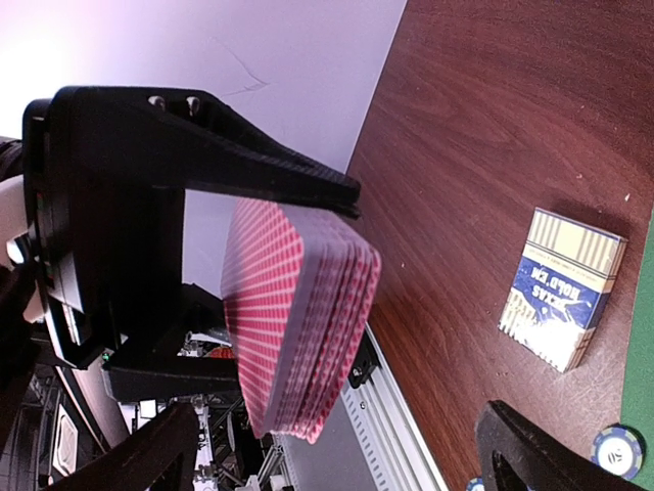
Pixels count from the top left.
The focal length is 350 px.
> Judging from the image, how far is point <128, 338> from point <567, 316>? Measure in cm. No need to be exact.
23 centimetres
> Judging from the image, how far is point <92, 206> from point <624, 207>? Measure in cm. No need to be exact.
26 centimetres
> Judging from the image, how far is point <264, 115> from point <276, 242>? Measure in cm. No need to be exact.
46 centimetres
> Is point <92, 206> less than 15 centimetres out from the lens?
yes
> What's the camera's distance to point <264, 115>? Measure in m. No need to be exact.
0.49 metres
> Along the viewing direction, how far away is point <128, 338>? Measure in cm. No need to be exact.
12 centimetres
